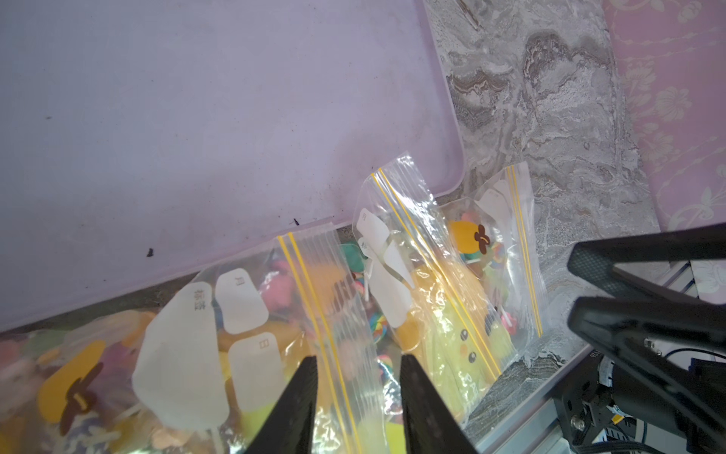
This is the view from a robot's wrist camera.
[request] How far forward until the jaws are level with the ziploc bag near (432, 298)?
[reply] 7.2 cm
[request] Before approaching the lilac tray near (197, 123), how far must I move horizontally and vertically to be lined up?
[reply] left: 10.9 cm, then up: 6.7 cm
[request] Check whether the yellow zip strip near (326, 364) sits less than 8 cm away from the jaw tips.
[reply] yes
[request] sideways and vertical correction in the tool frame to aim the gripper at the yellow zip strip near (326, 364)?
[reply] left: 1.6 cm, then down: 2.3 cm
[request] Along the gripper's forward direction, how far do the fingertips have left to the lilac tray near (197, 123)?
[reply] 11.8 cm
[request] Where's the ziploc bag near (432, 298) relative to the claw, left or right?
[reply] right
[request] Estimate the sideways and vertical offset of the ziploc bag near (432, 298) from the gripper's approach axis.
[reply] right: 5.0 cm, then down: 3.4 cm
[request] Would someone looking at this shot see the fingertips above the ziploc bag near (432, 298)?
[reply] no
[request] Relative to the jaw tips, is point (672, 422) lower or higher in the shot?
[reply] lower
